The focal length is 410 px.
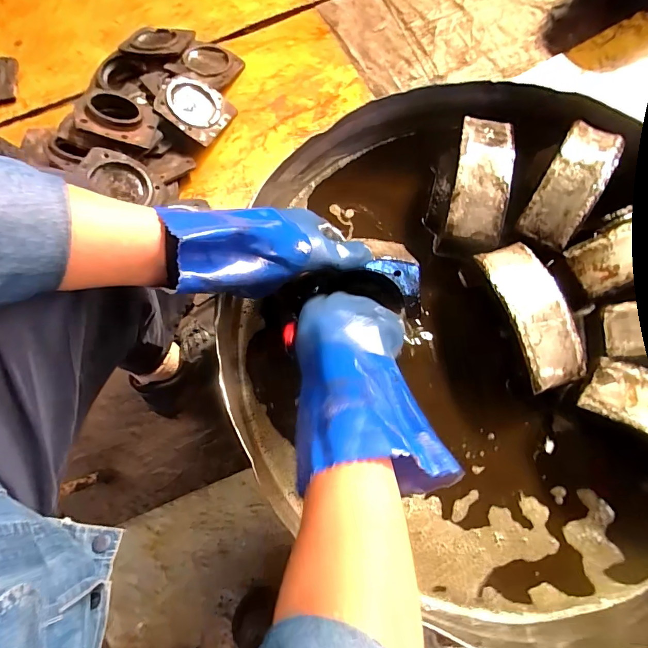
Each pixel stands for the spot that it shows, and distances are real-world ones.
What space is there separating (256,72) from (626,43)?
3.290 ft

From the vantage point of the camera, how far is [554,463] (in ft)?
1.444

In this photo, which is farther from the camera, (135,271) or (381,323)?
(381,323)

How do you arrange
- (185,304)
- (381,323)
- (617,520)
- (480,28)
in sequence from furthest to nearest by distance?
1. (480,28)
2. (185,304)
3. (617,520)
4. (381,323)

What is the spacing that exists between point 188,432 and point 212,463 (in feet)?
0.260

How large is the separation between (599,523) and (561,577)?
6.8 cm

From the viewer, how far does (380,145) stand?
1.874 ft

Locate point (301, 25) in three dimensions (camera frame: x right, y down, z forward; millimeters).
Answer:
(-69, -899, 1232)

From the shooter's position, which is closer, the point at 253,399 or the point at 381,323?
the point at 381,323

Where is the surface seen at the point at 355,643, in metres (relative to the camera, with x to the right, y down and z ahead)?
(0.013, 0.135, 0.173)

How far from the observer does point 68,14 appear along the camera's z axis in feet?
4.455

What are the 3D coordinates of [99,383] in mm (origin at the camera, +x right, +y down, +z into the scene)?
(-236, 62, 429)

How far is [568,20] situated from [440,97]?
3.674 feet

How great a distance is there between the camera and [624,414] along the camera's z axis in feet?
1.279

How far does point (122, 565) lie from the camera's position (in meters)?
0.708

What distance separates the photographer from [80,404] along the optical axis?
0.421 meters

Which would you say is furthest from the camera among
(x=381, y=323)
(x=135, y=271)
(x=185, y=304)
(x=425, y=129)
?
(x=185, y=304)

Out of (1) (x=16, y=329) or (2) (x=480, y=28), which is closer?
(1) (x=16, y=329)

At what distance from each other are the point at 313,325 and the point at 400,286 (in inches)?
5.69

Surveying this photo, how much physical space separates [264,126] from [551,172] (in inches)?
31.46

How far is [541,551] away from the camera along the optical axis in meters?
0.417

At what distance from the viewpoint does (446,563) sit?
416 millimetres

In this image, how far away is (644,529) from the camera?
420 millimetres
